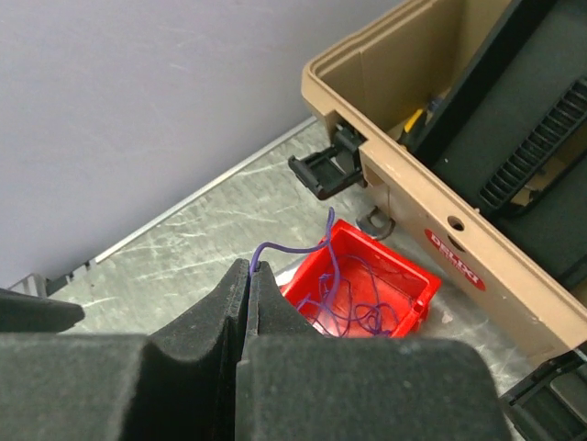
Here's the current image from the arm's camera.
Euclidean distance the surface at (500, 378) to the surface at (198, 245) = 38.2 cm
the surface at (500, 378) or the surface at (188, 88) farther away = the surface at (188, 88)
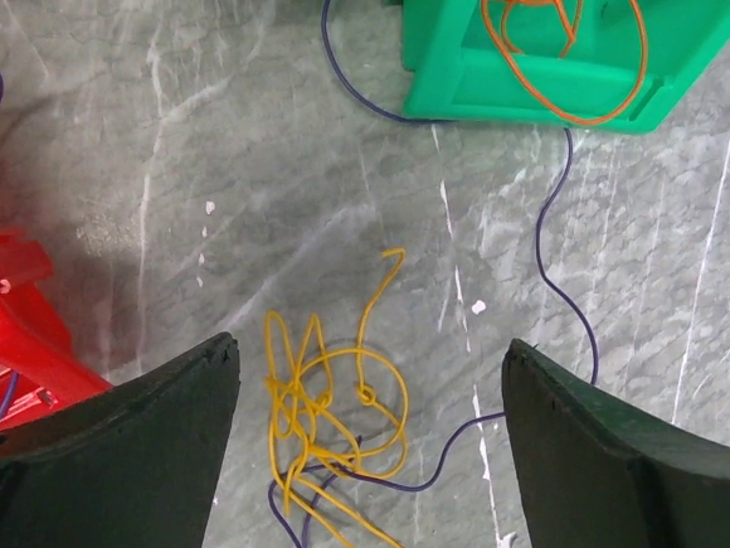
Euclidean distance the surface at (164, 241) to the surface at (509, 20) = 18.0 cm
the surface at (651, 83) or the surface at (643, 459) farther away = the surface at (651, 83)
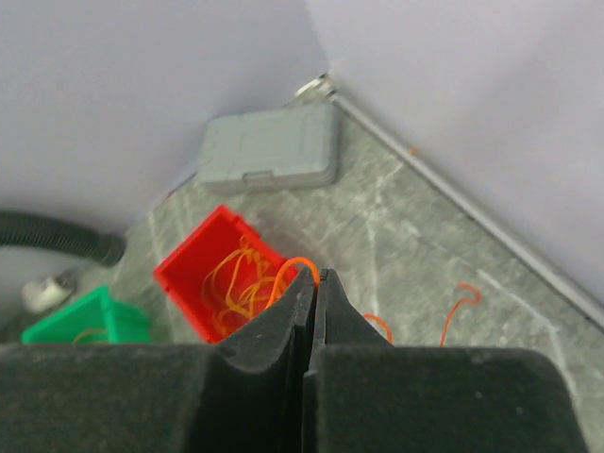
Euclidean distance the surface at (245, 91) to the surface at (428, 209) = 32.5 cm
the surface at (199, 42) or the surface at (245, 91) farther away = the surface at (245, 91)
